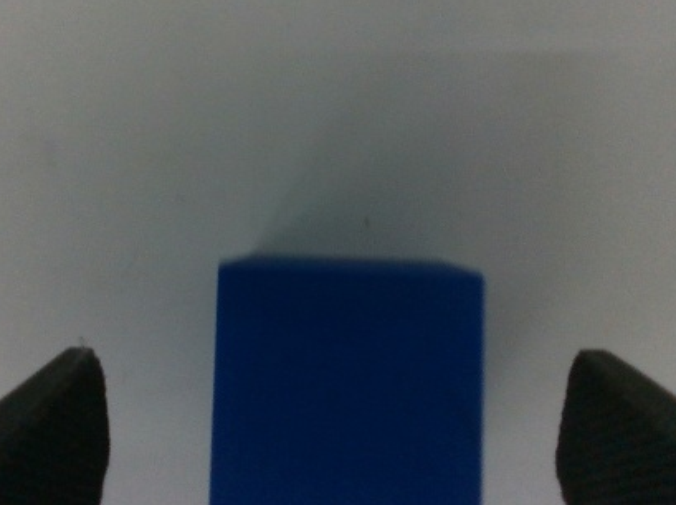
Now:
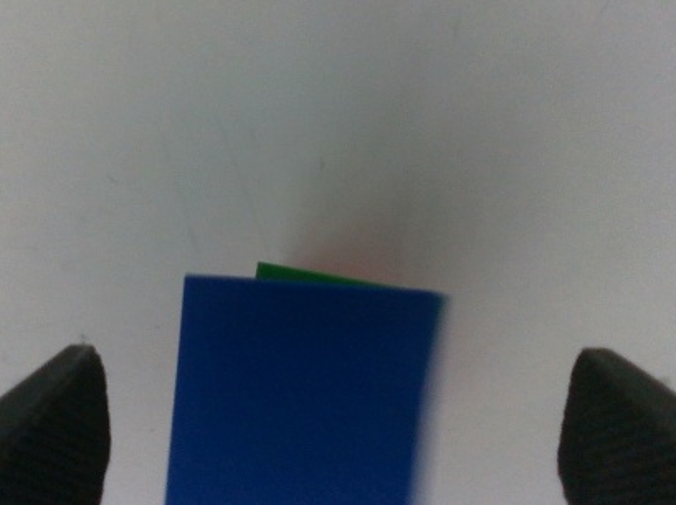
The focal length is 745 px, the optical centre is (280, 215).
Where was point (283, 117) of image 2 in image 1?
out of view
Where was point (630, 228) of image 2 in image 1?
out of view
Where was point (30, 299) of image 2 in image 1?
out of view
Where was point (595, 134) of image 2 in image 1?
out of view
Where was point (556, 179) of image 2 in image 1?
out of view
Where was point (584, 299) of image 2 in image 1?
out of view
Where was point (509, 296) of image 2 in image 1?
out of view
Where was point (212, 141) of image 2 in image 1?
out of view
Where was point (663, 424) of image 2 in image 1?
on the gripper
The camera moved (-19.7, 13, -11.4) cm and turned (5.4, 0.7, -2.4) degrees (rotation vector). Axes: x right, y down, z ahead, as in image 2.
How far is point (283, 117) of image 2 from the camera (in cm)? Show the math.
Match in image 1: out of view, so can't triangulate
Estimated depth ≈ 29.5 cm
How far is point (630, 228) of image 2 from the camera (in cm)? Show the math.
Match in image 1: out of view, so can't triangulate
Estimated depth ≈ 28.5 cm
